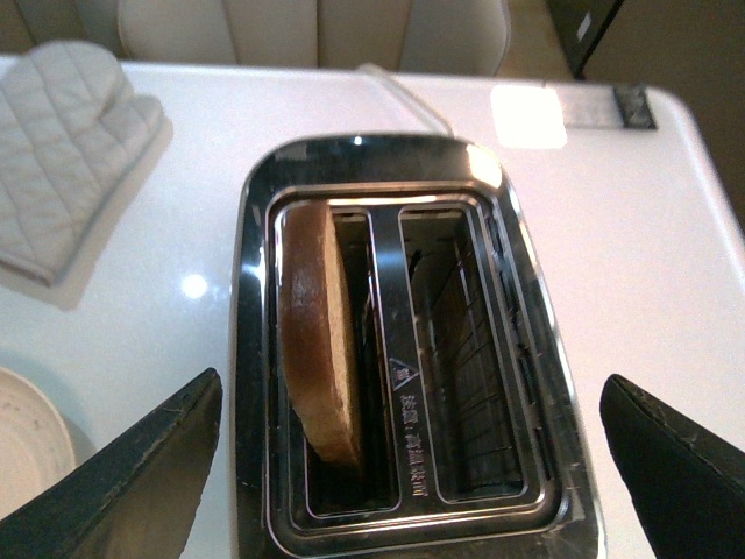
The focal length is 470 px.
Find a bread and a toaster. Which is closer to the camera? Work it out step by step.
Bread: pixel (317, 337), depth ~ 16.3 cm
Toaster: pixel (495, 373), depth ~ 22.6 cm
Depths: 16.3 < 22.6
Closer: bread
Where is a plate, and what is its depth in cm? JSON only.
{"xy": [37, 454], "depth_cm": 33.9}
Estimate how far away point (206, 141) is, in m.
0.499
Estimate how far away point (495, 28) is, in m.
0.596
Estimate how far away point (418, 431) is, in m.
0.196
